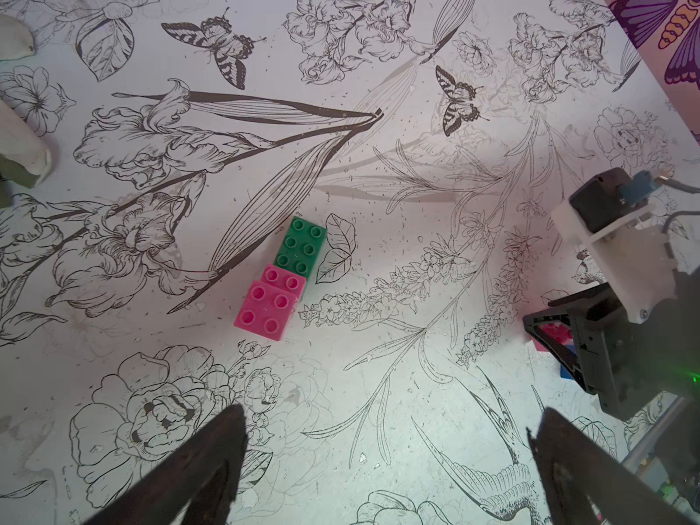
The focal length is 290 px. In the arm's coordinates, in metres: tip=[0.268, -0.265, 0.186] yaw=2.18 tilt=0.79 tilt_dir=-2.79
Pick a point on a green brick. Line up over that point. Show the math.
Green brick: pixel (305, 236)
Spot straight below the gripper: (343, 378)
Error right in the picture ~ -0.039 m
Error up in the picture ~ 0.112 m
Picture right, in the arm's axes = (cos(yaw), sin(yaw)) = (cos(2.18), sin(2.18)) = (-0.572, 0.820)
Picture up, in the arm's axes = (-sin(yaw), cos(yaw)) = (-0.820, -0.572)
Move = error right * picture right + error up * picture up = -0.039 * (-0.572, 0.820) + 0.112 * (-0.820, -0.572) = (-0.070, -0.096) m
New position = tip + move = (0.268, -0.265) + (-0.070, -0.096) = (0.198, -0.361) m
Length of the move = sqrt((-0.070)**2 + (-0.096)**2) = 0.119 m
Lined up before moving (within 0.02 m)? 0.119 >= 0.02, so no
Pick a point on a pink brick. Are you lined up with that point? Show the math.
Pink brick: pixel (264, 314)
Spot straight below the gripper: (343, 378)
Error right in the picture ~ -0.060 m
Error up in the picture ~ 0.045 m
Picture right, in the arm's axes = (cos(yaw), sin(yaw)) = (cos(2.18), sin(2.18)) = (-0.572, 0.820)
Picture up, in the arm's axes = (-sin(yaw), cos(yaw)) = (-0.820, -0.572)
Move = error right * picture right + error up * picture up = -0.060 * (-0.572, 0.820) + 0.045 * (-0.820, -0.572) = (-0.003, -0.075) m
New position = tip + move = (0.268, -0.265) + (-0.003, -0.075) = (0.265, -0.340) m
Length of the move = sqrt((-0.003)**2 + (-0.075)**2) = 0.075 m
Lined up (within 0.02 m)? 0.075 >= 0.02, so no
